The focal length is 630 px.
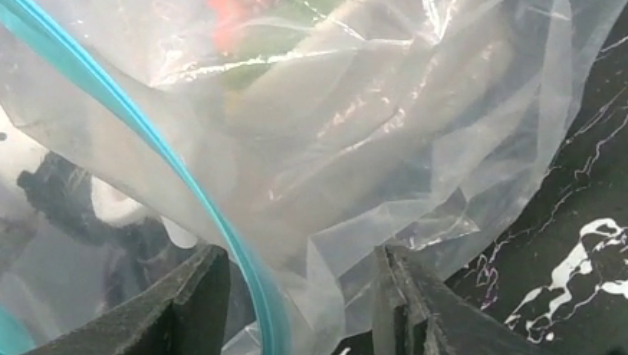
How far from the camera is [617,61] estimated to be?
0.395 m

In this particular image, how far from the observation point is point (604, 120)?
1.241 feet

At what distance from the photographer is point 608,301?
318 millimetres

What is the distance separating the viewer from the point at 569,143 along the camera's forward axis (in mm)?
384

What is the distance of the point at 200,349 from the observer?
0.122m

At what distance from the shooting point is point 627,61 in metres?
0.390

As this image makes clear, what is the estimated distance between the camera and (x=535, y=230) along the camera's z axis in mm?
367

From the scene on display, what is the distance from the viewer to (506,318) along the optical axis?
34.9cm

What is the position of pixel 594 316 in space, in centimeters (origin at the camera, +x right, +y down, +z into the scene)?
(14.6, 7.3, 31.8)

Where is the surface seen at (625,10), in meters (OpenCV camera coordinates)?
(0.210, -0.112, 0.412)

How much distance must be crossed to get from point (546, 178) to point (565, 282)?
0.235 feet

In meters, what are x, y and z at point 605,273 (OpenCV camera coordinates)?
(0.156, 0.051, 0.327)

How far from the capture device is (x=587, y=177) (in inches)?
14.36
